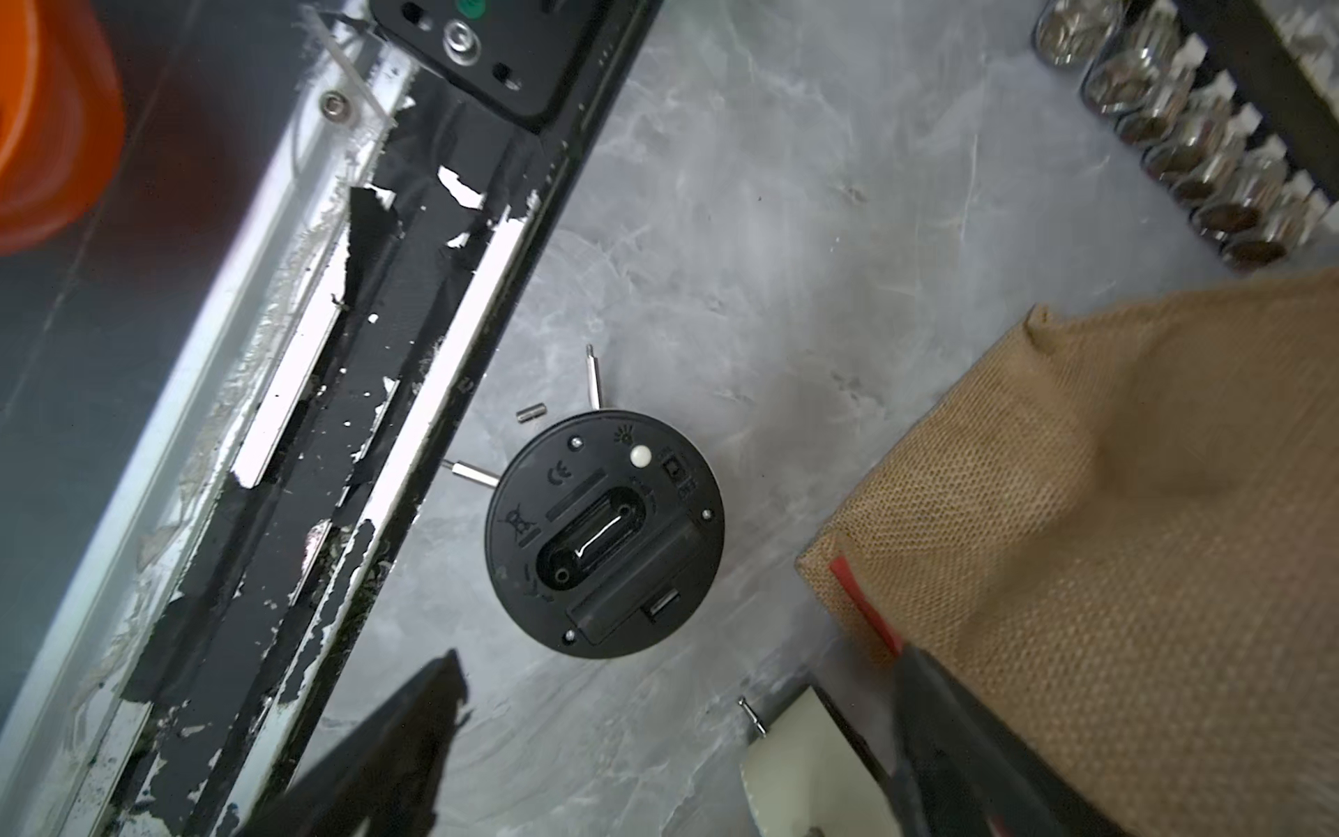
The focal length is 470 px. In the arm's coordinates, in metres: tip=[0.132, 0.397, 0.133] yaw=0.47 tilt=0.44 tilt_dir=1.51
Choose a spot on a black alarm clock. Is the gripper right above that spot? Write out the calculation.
Black alarm clock: pixel (606, 534)
Where the gripper would land: (618, 544)
Error right in the image ~ -0.004 m
Error up in the image ~ 0.004 m
Image right, in the arm's axes = (cos(yaw), sin(yaw)) = (cos(0.47), sin(0.47)) = (0.892, 0.453)
Image up, in the arm's axes = (-sin(yaw), cos(yaw)) = (-0.453, 0.892)
Move = error right * image right + error up * image up = -0.004 * (0.892, 0.453) + 0.004 * (-0.453, 0.892) = (-0.005, 0.002) m
New position = tip + move = (0.132, 0.397) + (-0.005, 0.002) = (0.127, 0.399) m
Distance to move = sqrt((-0.005)**2 + 0.002**2) = 0.005 m
Lined up (within 0.02 m)? 0.005 < 0.02, so yes
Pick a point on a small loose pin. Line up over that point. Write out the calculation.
Small loose pin: pixel (533, 411)
Where the gripper would land: (618, 544)
Error right in the image ~ -0.031 m
Error up in the image ~ 0.043 m
Image right, in the arm's axes = (cos(yaw), sin(yaw)) = (cos(0.47), sin(0.47)) = (0.892, 0.453)
Image up, in the arm's axes = (-sin(yaw), cos(yaw)) = (-0.453, 0.892)
Move = error right * image right + error up * image up = -0.031 * (0.892, 0.453) + 0.043 * (-0.453, 0.892) = (-0.047, 0.024) m
New position = tip + move = (0.132, 0.397) + (-0.047, 0.024) = (0.085, 0.421) m
Distance to move = sqrt((-0.047)**2 + 0.024**2) = 0.053 m
Lined up before the move (within 0.02 m)? 0.053 >= 0.02, so no
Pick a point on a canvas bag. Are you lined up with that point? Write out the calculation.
Canvas bag: pixel (1086, 508)
Where the gripper would land: (618, 544)
Error right in the image ~ 0.167 m
Error up in the image ~ 0.014 m
Image right, in the arm's axes = (cos(yaw), sin(yaw)) = (cos(0.47), sin(0.47)) = (0.892, 0.453)
Image up, in the arm's axes = (-sin(yaw), cos(yaw)) = (-0.453, 0.892)
Move = error right * image right + error up * image up = 0.167 * (0.892, 0.453) + 0.014 * (-0.453, 0.892) = (0.143, 0.088) m
New position = tip + move = (0.132, 0.397) + (0.143, 0.088) = (0.275, 0.485) m
Distance to move = sqrt(0.143**2 + 0.088**2) = 0.168 m
Lined up (within 0.02 m)? 0.168 >= 0.02, so no
